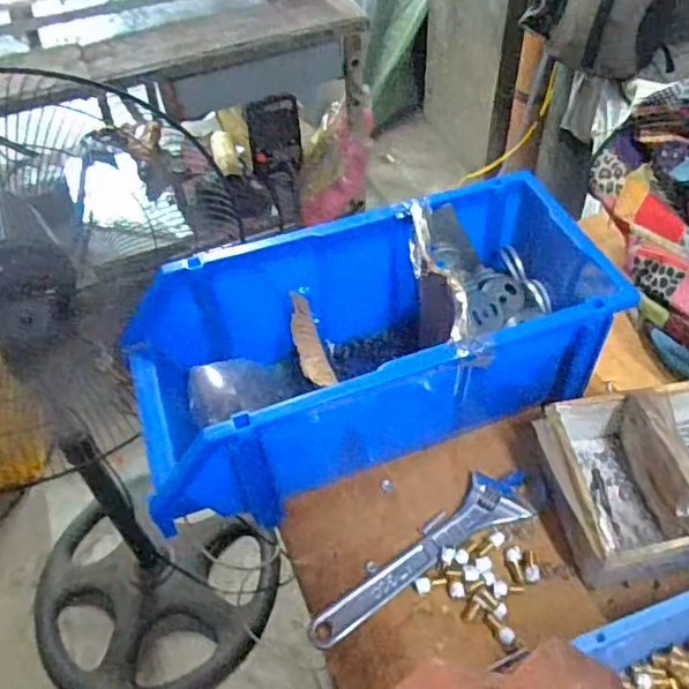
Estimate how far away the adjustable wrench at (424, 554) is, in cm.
59.5
